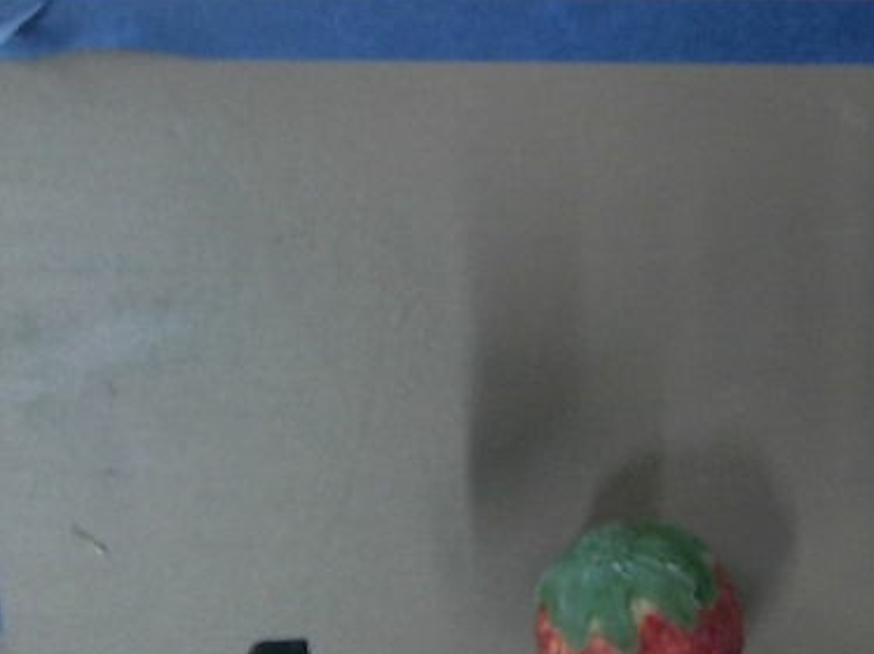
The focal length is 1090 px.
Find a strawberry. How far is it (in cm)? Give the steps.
Location: (636, 610)
Endpoints: (537, 631), (741, 631)
Span in the image = 741 − 537 = 204 px
True span ≈ 3.0 cm
Distance from the camera = focal length × true span / span in the image = 1090 × 3.0 / 204 = 16.0 cm
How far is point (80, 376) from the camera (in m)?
0.18
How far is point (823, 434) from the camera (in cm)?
17.8
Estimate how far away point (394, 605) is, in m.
0.19
